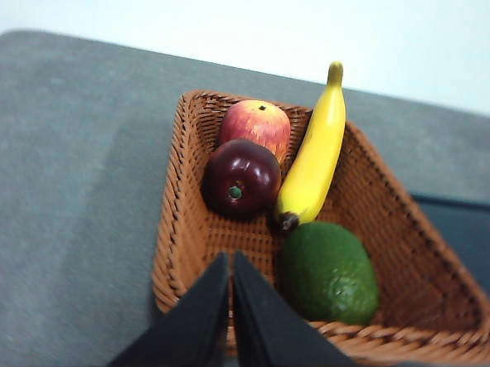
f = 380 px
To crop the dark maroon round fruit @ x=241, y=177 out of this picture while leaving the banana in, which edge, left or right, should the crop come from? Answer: Left.
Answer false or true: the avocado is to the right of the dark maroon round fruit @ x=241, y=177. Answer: True.
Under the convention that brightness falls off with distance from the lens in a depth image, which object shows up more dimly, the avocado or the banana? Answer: The banana.
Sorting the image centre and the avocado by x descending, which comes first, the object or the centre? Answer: The object.
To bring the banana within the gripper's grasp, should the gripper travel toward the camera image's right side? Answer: Yes.
